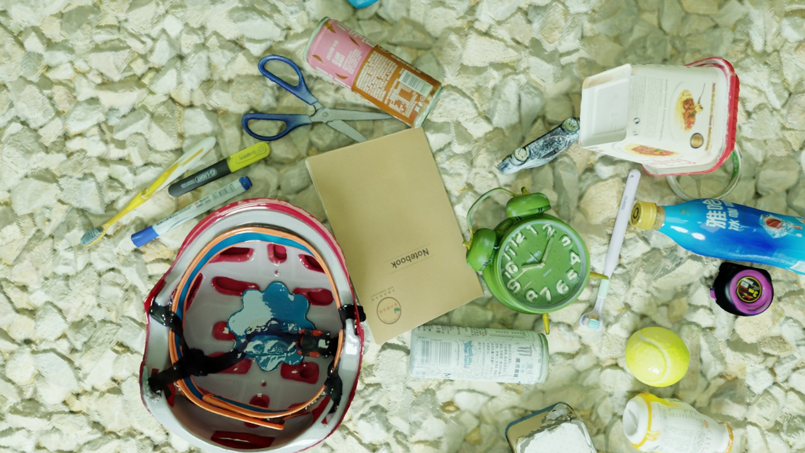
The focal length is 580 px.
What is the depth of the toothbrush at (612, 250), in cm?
65.7
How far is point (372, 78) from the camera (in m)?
0.599
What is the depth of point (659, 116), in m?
0.538
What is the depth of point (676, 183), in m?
0.653
